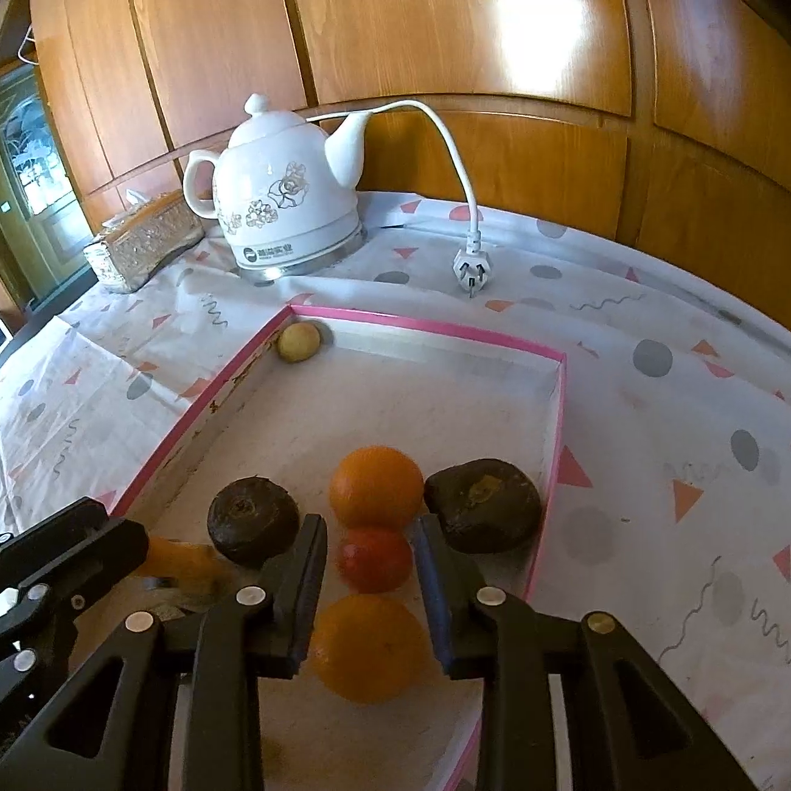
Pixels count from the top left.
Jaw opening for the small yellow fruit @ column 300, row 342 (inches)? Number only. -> 1.3
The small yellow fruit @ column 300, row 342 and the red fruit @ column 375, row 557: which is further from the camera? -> small yellow fruit
